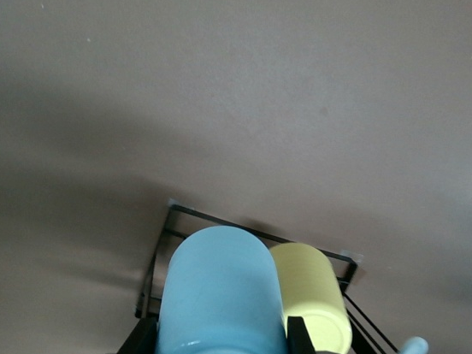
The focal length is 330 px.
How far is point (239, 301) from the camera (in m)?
0.142
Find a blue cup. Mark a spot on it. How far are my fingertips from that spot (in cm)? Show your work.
Where the fingertips would meet: at (222, 331), depth: about 16.4 cm
Blue cup: at (221, 350), depth: about 12.1 cm
Ahead = object depth - fingertip depth = 12.1 - 16.4 = -4.3 cm
Right of the fingertips: about 0.3 cm
Down from the fingertips: about -1.0 cm
Total distance = sqrt(ahead^2 + right^2 + down^2) = sqrt((-4.3)^2 + 0.3^2 + (-1.0)^2) = 4.4 cm
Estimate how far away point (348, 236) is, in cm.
39.5
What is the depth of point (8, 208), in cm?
30.9
